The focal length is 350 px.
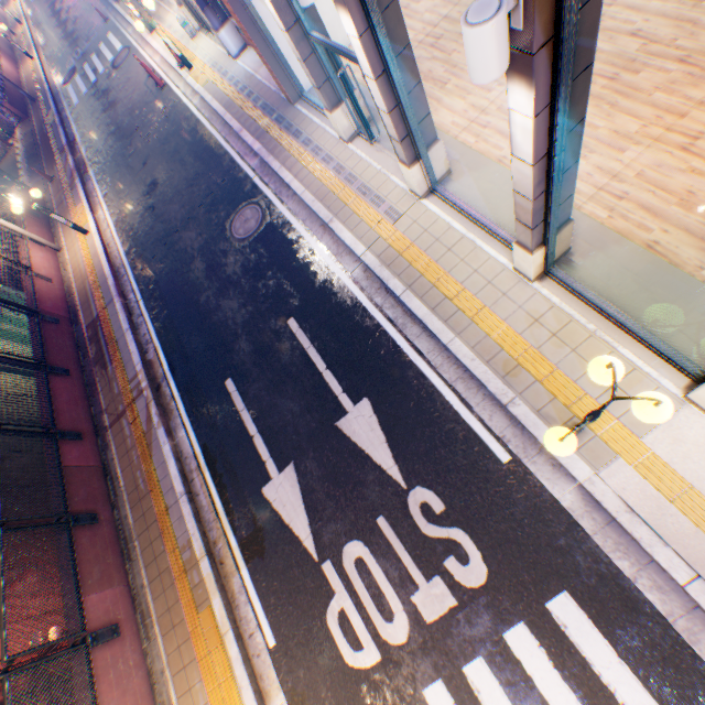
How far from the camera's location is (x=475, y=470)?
5559 millimetres

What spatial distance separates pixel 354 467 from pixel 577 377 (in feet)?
12.8

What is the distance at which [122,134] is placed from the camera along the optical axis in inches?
600

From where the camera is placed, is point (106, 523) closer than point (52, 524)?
No

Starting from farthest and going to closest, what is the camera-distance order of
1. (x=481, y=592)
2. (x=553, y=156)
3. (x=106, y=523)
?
1. (x=106, y=523)
2. (x=481, y=592)
3. (x=553, y=156)

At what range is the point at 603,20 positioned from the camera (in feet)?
21.7

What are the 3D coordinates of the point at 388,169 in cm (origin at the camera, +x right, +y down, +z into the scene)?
(80, -409, 786)

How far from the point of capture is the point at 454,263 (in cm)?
650

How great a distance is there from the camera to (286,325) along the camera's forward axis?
26.6ft

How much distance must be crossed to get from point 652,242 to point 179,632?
34.8ft

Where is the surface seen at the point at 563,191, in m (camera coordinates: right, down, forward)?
(2.59, -1.98, 4.33)

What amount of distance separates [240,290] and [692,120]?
9.17m

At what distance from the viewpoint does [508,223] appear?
6.27 meters

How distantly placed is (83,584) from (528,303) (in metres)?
9.86

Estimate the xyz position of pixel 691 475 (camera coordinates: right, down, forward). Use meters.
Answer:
(4.15, 1.50, 4.32)

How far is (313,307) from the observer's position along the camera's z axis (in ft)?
26.0

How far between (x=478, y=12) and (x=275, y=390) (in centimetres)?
668

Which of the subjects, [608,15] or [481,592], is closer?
[481,592]

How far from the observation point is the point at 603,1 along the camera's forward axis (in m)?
6.72

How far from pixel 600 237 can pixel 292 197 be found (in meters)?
7.00

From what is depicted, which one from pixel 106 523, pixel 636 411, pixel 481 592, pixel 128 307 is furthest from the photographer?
pixel 128 307

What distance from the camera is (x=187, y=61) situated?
13367mm

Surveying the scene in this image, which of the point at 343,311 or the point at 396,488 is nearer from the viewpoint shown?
the point at 396,488
